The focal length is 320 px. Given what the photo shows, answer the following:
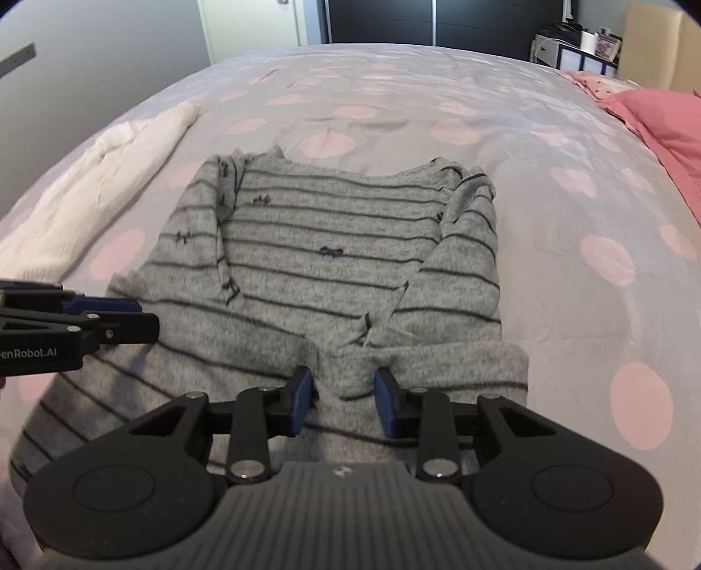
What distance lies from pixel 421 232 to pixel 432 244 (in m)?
0.02

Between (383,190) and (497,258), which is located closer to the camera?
(497,258)

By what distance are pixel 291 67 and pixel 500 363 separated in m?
0.98

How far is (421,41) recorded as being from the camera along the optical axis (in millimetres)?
1709

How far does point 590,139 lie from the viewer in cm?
42.2

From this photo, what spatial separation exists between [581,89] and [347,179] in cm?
106.5

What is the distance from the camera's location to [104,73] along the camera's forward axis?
118.0cm

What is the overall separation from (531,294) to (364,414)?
16.1cm

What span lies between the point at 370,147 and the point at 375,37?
214.4 cm

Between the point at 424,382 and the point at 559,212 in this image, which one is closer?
the point at 424,382

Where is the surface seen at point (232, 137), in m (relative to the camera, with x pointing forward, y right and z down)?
(0.437, -0.169, -0.236)

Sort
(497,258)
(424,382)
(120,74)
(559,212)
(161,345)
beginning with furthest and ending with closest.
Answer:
(120,74), (559,212), (497,258), (161,345), (424,382)

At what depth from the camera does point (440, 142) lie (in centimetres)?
38.3

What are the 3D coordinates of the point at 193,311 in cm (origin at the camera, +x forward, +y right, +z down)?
(18.6, -9.2, 1.0)

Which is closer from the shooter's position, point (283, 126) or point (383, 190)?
point (383, 190)

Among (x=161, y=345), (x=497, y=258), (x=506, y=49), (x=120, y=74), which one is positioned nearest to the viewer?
(x=161, y=345)

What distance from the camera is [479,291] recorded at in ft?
0.60

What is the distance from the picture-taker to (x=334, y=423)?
0.482 ft

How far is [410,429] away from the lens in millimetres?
87

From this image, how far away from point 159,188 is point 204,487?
1.338ft

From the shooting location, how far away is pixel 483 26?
1477 mm

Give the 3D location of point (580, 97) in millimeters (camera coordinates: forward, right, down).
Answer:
(646, 688, -578)

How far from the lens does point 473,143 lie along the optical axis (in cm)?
38.1
